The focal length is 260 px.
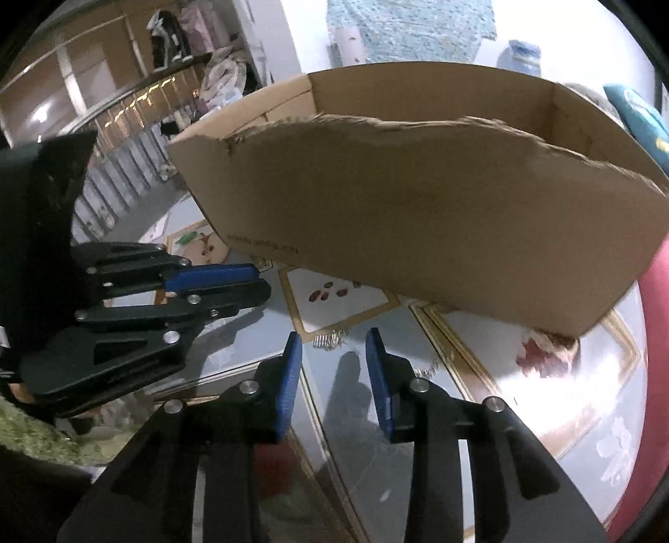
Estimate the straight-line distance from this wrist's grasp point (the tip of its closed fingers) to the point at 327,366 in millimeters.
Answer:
20

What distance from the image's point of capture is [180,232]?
27.8 cm

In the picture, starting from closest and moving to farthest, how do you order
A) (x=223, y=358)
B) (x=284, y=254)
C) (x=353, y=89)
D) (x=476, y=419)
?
(x=476, y=419)
(x=223, y=358)
(x=284, y=254)
(x=353, y=89)

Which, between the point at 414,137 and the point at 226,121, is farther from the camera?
the point at 226,121

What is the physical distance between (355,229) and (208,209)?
0.129 m

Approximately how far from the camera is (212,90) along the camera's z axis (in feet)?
4.753

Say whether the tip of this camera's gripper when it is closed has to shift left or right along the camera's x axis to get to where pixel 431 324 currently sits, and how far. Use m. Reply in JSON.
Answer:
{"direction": "right", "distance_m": 0.059}

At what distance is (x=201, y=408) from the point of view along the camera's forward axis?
6.9cm

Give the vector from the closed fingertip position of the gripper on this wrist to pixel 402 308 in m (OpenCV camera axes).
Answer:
(0.043, -0.017, 0.026)

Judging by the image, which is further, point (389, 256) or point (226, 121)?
point (226, 121)

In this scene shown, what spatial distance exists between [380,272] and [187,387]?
0.152m

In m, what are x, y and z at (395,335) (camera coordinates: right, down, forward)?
(0.037, 0.035, 0.145)

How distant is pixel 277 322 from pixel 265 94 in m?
0.226

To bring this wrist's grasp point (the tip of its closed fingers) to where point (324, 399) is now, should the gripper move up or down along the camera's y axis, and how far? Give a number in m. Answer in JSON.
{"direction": "down", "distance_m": 0.031}

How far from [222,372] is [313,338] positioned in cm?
6.6

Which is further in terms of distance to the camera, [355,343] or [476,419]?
[355,343]

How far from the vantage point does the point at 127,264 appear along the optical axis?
0.120 m

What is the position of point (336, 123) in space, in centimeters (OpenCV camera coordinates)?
(0.2, -5.7, 8.3)

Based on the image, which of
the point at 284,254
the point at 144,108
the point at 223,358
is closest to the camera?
the point at 223,358

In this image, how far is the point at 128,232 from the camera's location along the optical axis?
1.484 metres

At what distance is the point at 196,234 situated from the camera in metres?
0.264

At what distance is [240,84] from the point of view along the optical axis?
4.817 ft

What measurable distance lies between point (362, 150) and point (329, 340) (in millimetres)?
108

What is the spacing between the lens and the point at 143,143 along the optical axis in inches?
67.99

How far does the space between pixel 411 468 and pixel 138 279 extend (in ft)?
0.602

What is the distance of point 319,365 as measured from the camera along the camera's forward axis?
143mm

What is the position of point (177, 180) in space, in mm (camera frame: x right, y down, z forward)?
(-1339, -836, 1833)
